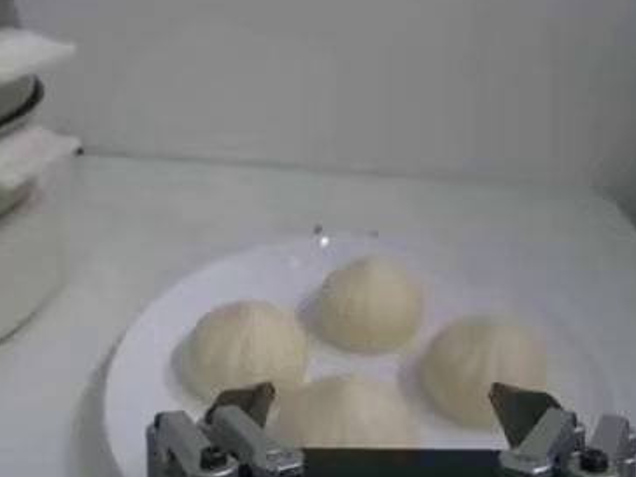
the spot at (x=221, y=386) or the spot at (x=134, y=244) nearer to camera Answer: spot at (x=221, y=386)
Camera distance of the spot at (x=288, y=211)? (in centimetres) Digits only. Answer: 63.4
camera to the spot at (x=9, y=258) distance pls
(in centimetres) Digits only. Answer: 41.0
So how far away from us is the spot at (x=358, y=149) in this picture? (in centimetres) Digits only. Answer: 68.9
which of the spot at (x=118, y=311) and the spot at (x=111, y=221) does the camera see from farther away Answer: spot at (x=111, y=221)
